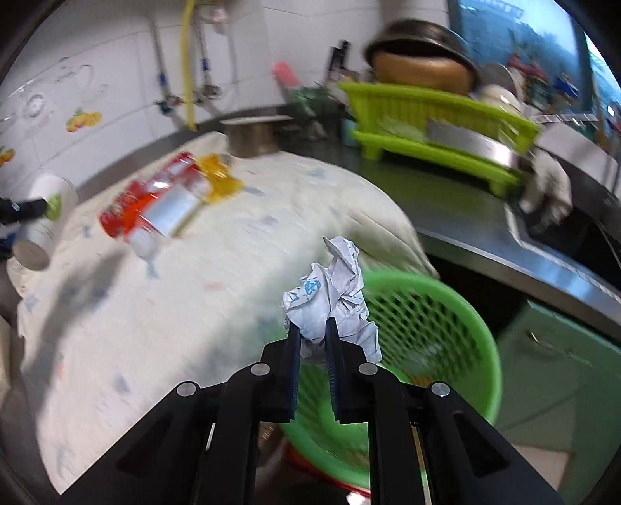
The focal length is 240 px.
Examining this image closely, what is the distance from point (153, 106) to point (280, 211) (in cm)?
53.4

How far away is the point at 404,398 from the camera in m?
0.065

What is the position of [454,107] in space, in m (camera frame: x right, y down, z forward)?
(0.264, -0.285, 0.305)

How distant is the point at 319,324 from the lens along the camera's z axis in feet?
0.401

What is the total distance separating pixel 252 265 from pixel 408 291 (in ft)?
0.711

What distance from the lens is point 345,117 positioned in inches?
17.76

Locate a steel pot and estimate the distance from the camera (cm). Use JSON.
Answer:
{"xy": [252, 134], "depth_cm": 50.1}

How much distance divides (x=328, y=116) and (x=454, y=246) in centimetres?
38.9

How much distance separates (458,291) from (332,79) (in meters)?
0.778

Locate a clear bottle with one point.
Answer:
(167, 214)

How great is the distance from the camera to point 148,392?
152mm

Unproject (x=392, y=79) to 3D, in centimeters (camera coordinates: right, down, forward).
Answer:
(16.6, -36.7, 34.8)

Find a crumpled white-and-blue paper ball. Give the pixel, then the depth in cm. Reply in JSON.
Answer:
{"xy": [330, 291], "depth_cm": 14.1}

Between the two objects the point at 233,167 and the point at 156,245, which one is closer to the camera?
the point at 156,245

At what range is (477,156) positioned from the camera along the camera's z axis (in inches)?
12.93

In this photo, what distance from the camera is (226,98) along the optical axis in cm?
61.5

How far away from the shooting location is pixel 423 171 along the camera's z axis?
1.448ft

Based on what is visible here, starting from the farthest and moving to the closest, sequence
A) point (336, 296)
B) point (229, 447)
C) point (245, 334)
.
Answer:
point (245, 334) > point (336, 296) > point (229, 447)

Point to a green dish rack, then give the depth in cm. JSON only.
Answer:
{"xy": [435, 117], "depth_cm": 34.3}

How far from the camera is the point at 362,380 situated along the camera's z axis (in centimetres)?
7.1

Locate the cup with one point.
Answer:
[41,222]

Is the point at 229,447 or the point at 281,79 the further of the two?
the point at 281,79

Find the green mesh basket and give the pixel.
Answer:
[427,323]
